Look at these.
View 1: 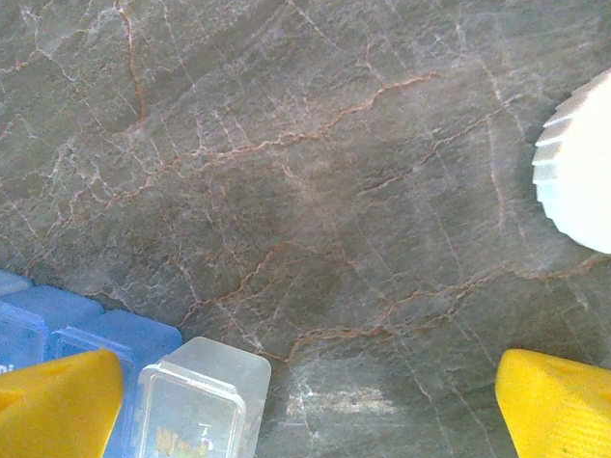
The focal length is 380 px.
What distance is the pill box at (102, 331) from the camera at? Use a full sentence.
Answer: From where the picture was taken, the pill box at (102, 331) is about 4.0 inches away.
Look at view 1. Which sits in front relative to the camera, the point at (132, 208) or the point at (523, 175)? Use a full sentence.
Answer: Between the point at (132, 208) and the point at (523, 175), the one that comes first in depth is the point at (523, 175).
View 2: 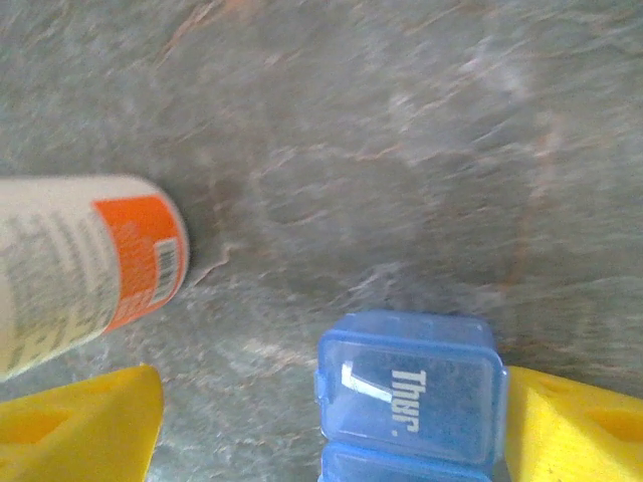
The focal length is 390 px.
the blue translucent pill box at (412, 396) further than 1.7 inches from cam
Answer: yes
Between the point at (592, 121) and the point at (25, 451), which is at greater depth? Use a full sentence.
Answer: Given the point at (592, 121) and the point at (25, 451), the farther one from the lens is the point at (592, 121).
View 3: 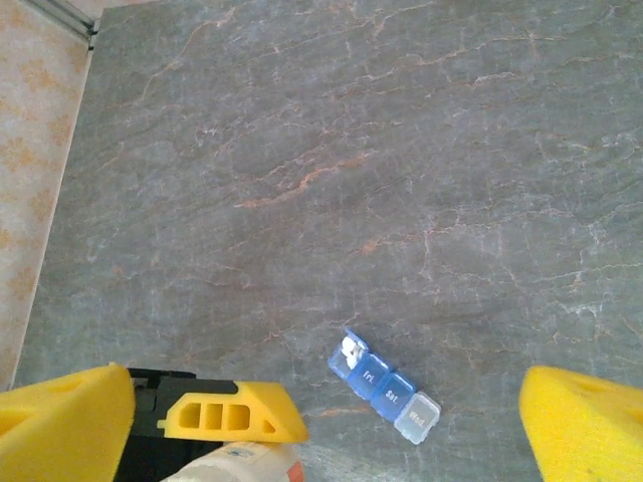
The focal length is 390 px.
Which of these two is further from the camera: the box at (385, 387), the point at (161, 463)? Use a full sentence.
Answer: Comparing the point at (161, 463) and the box at (385, 387), the more distant object is the box at (385, 387).
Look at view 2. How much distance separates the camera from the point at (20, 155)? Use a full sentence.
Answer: The point at (20, 155) is at a depth of 5.5 inches.
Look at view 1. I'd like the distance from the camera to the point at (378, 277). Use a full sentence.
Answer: The point at (378, 277) has a depth from the camera of 3.8 inches.
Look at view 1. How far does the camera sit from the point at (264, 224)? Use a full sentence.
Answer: By my estimate, the point at (264, 224) is 4.1 inches from the camera.
